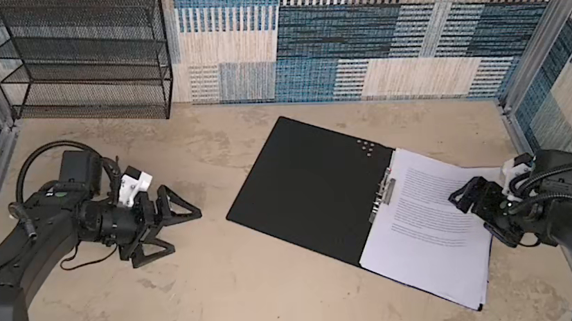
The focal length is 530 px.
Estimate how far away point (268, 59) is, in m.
1.177
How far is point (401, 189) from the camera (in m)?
1.072
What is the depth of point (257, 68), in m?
1.198
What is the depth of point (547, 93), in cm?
113.6
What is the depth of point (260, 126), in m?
1.200
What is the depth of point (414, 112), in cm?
122.6
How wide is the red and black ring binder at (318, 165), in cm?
19.6
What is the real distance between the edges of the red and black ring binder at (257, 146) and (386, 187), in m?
0.286
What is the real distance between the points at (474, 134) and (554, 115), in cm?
15.9
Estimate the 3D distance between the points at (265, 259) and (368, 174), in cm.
29.7
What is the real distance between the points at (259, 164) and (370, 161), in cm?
23.9
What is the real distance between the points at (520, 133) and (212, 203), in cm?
75.2
